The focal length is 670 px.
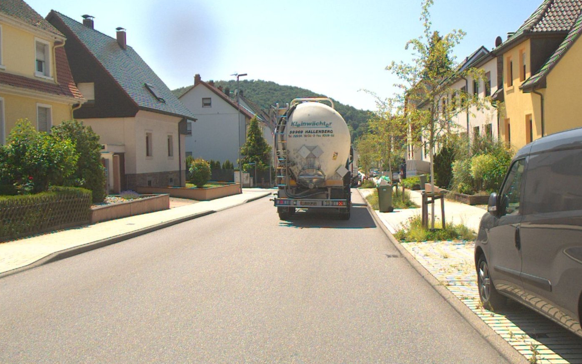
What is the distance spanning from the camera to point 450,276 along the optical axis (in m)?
10.1

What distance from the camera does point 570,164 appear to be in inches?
205

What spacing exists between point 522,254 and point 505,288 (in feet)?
3.65

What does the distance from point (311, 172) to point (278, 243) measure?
5.55 metres

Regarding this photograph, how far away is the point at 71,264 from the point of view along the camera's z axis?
12064 millimetres

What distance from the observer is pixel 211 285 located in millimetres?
9590

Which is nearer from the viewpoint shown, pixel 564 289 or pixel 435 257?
pixel 564 289

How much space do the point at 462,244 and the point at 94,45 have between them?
100 ft

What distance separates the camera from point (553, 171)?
547cm

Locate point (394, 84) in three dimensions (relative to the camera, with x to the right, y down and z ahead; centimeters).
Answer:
(245, -220, 1578)

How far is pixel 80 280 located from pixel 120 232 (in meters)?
7.16

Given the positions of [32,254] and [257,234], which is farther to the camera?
[257,234]

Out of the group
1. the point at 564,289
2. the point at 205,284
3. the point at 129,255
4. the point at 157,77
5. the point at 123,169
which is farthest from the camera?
the point at 157,77

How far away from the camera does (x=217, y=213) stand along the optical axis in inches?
1082

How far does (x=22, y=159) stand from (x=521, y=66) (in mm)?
21713

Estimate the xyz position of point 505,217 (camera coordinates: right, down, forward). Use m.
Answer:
(2.29, 0.36, 7.12)

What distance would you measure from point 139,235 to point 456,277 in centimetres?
993

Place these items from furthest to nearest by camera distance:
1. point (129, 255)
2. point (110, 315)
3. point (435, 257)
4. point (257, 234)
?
1. point (257, 234)
2. point (129, 255)
3. point (435, 257)
4. point (110, 315)

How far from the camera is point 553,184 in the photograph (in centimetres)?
547

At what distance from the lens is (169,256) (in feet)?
43.6

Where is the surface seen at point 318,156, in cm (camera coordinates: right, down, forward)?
(84, -76, 2077)

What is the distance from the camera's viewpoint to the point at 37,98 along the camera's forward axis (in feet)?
83.8

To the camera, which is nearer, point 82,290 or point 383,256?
point 82,290
